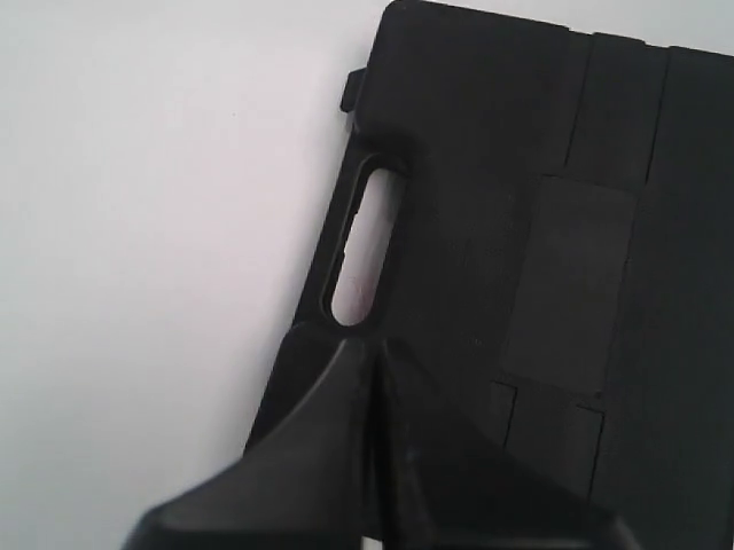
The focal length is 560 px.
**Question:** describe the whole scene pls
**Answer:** A black, case-like object with rounded corners and a slotted handle lies at an angle on a plain white surface, running off the right side of the view. Its face has straight grooves and a flat rectangular panel. Blurry dark gripper fingers stick up from the bottom edge, in front of the object.

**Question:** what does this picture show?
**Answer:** A wrist camera view of a black hard-looking case with a handle slot on a white surface, with dark out-of-focus gripper fingers at the bottom.

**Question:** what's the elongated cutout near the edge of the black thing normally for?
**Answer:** It's normally used as a handle, so you can put your fingers through it and carry the item.

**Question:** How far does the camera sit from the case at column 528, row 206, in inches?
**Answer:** 11

